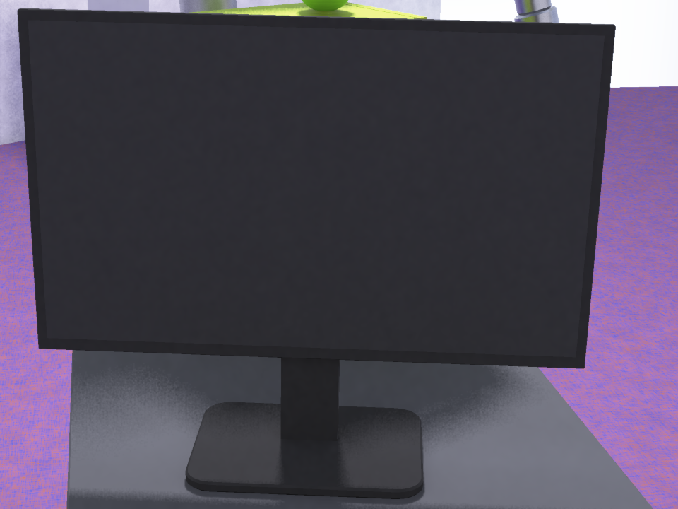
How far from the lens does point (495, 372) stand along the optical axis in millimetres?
1394

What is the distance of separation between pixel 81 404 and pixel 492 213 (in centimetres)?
48.3

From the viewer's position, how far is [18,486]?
253.8 centimetres

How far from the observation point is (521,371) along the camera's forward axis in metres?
1.399

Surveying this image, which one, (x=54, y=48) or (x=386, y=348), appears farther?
(x=386, y=348)

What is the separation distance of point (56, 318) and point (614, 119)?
499.4 centimetres

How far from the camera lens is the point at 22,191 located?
454.3cm

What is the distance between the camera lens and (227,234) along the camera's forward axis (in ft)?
3.728

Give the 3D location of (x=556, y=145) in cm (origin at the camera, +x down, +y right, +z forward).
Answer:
(-9.6, 19.1, 109.6)

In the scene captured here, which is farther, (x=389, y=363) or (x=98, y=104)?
(x=389, y=363)

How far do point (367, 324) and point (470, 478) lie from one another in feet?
0.569

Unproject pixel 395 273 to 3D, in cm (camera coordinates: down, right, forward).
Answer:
(1.7, 5.2, 114.1)

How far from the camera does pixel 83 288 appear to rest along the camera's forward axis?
3.806ft

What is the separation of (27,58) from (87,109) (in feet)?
0.222

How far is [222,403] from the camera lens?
1.284 meters

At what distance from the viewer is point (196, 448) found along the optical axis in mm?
1190

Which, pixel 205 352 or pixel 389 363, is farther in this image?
pixel 389 363
